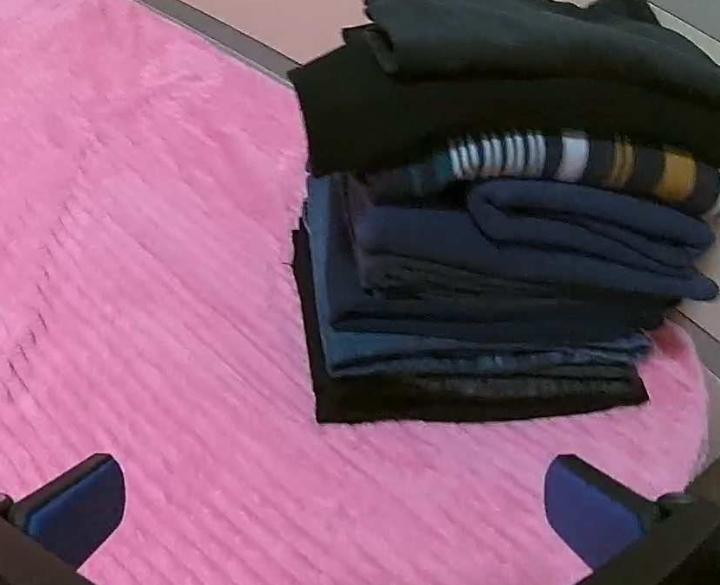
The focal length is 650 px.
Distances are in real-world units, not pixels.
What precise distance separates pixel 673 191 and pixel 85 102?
0.768m

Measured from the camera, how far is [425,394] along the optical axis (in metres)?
0.576

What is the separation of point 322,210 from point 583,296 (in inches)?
9.90

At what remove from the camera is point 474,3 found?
443 mm

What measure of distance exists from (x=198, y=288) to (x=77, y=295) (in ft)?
0.421

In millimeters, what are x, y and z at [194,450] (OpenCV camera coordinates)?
(-142, 137, 532)

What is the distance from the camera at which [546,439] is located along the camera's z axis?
598mm

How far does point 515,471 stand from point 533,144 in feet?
0.997

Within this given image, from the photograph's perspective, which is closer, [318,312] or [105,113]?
[318,312]

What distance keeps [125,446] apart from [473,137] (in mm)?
381

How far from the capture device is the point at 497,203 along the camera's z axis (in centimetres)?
45.4

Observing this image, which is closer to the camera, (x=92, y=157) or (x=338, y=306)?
(x=338, y=306)

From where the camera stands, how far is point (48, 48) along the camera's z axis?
933 millimetres

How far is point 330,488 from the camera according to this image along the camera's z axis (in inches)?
20.89

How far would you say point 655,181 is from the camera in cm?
45.4

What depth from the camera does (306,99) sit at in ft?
1.323

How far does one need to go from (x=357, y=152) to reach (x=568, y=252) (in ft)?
0.647

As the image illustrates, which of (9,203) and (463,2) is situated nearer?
(463,2)

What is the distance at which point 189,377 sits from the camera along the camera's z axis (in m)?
0.579

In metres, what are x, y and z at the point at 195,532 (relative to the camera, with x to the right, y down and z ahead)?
(-0.132, 0.195, 0.484)

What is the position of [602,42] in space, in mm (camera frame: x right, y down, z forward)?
(168, -172, 397)
